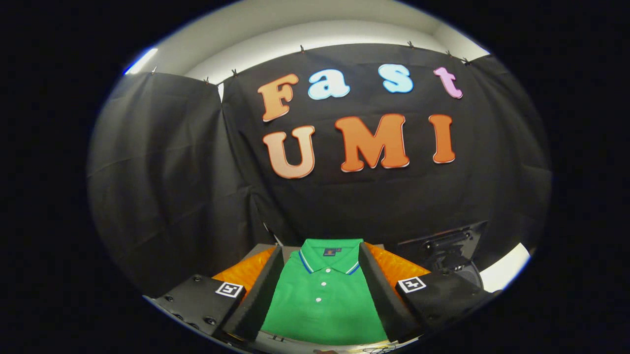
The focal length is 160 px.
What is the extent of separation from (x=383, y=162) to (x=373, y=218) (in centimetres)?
35.9

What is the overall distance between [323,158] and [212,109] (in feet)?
2.680

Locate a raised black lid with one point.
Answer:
(446, 241)

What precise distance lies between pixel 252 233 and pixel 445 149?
1334 mm

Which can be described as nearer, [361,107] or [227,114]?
[361,107]

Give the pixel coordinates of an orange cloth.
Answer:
[394, 268]

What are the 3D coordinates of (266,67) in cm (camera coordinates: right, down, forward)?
(-36.5, -88.4, 75.6)

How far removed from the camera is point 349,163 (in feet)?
2.635

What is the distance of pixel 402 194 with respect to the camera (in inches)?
30.83

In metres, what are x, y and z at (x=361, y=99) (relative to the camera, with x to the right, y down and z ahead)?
(0.224, -0.492, 0.722)

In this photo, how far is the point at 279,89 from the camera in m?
0.785

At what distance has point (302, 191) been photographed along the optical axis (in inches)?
35.56

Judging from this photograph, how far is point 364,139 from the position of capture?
0.763 m

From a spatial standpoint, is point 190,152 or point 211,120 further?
point 211,120

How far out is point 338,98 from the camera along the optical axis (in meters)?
0.744

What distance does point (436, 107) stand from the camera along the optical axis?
2.090ft

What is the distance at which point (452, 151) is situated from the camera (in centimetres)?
67.1

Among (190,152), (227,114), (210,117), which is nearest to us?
(190,152)

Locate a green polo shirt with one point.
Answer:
(323, 295)

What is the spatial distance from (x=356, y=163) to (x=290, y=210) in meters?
0.521
